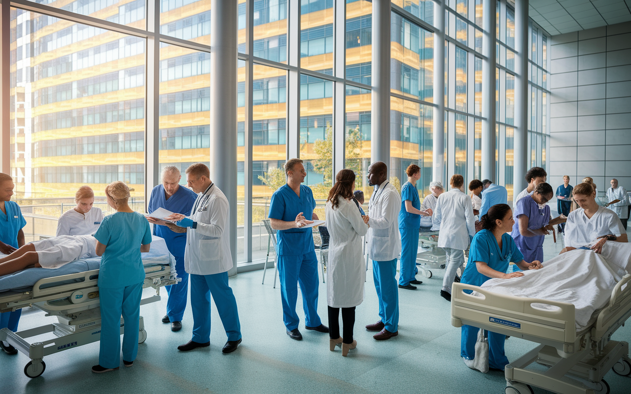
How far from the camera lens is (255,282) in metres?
6.20

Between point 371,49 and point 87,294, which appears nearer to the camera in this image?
point 87,294

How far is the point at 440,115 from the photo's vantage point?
35.6 feet

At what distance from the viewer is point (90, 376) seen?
323 centimetres

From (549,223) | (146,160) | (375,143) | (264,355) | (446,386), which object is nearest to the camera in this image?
(446,386)

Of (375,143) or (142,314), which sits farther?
(375,143)

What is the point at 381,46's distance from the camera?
8.55 metres

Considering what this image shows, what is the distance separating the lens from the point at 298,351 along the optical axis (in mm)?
3742

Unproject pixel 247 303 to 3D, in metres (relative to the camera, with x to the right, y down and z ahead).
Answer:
(-0.80, 1.26, 5.16)

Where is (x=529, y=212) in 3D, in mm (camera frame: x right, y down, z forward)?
(2284, 160, 4637)

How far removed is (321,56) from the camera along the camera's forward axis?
26.2ft

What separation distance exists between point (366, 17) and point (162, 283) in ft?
22.9

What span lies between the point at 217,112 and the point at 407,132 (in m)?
5.21

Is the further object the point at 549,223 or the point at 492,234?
the point at 549,223

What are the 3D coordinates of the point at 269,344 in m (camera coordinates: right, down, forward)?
(-0.41, 1.33, 3.92)

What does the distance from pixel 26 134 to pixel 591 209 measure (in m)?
5.92

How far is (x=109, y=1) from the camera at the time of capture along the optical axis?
548 centimetres

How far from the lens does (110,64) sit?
560 centimetres

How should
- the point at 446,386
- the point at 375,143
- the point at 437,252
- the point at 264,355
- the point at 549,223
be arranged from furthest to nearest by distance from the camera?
the point at 375,143 > the point at 437,252 > the point at 549,223 > the point at 264,355 > the point at 446,386

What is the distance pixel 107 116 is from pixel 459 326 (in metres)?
4.96

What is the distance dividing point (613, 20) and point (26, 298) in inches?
797

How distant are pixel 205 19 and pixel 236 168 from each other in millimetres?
2265

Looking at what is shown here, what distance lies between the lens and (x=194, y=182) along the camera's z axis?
11.9ft
